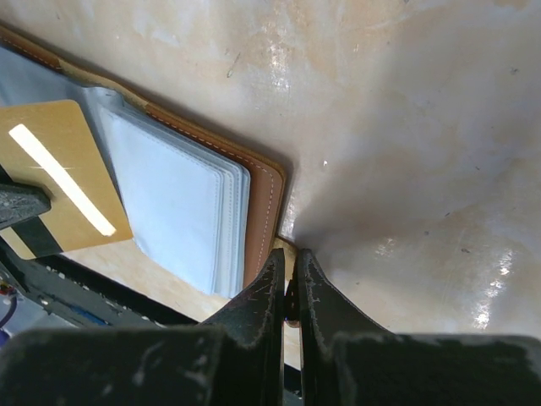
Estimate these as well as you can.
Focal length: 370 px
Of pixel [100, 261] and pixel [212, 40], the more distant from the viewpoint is pixel [100, 261].
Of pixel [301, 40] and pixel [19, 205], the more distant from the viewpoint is pixel [19, 205].
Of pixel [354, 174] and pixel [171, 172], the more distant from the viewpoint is pixel [171, 172].
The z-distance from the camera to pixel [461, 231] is 10.6 cm.
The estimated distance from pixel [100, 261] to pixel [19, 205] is 13.4 cm.
